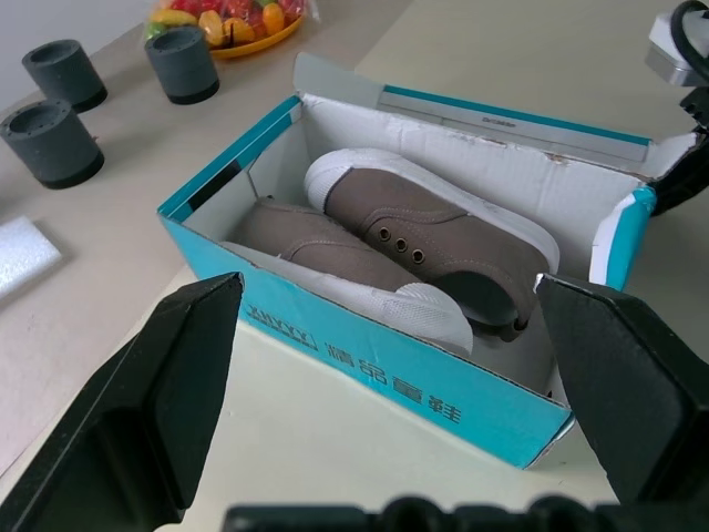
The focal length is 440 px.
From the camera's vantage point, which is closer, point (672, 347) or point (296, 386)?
point (672, 347)

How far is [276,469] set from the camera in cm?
21.3

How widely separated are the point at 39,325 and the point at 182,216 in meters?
0.153

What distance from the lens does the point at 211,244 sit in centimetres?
21.1

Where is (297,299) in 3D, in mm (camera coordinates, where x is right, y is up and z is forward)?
(-26, -15, 201)

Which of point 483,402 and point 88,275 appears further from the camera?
point 88,275

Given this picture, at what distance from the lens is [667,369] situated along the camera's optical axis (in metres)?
0.062

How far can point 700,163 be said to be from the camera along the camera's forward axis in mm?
227

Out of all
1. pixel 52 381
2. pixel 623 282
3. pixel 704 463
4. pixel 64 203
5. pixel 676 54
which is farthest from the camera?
pixel 64 203

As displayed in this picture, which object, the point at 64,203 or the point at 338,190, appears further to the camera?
the point at 64,203

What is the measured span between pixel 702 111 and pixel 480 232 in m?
0.131

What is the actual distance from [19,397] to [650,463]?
12.66 inches

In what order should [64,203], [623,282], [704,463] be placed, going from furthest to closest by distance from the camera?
[64,203], [623,282], [704,463]

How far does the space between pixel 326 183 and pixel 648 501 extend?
0.740 feet

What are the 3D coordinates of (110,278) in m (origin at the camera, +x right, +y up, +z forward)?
(-0.177, -0.008, 0.313)

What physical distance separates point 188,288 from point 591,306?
7.9 cm

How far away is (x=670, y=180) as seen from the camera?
0.780 feet

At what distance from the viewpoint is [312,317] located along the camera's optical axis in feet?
0.675

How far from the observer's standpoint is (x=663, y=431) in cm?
6.2

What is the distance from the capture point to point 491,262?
8.44 inches

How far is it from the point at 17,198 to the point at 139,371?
43.0cm

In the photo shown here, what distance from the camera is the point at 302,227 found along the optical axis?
0.789 ft

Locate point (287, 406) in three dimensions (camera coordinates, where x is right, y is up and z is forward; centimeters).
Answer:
(-3.6, -7.4, 23.2)
